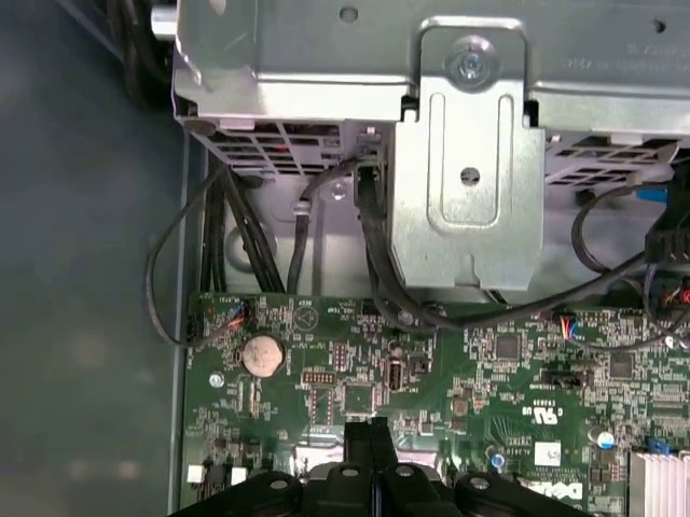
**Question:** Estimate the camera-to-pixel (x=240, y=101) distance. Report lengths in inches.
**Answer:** 5.5 inches

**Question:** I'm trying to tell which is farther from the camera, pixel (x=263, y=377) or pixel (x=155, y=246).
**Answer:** Pixel (x=263, y=377)

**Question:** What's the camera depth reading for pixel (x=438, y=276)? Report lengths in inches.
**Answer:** 5.3 inches

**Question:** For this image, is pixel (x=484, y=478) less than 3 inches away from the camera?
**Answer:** No

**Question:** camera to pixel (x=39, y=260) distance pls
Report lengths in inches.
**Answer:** 4.5 inches

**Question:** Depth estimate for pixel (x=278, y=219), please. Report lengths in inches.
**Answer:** 9.3 inches

